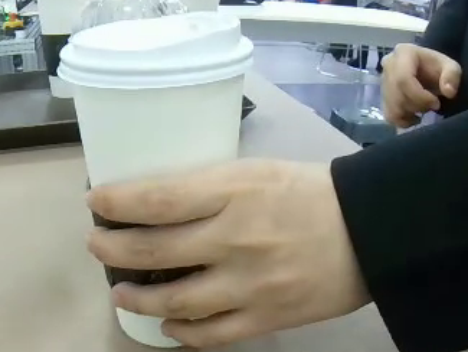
**Question:** Is the breadth of the cup located at column 156, row 82 smaller than 200 mm? Answer yes or no.
**Answer:** yes

**Question:** How far is the cup located at column 156, row 82 from me, looking through this camera? (Unit: mm) Just the number.
**Answer:** 200

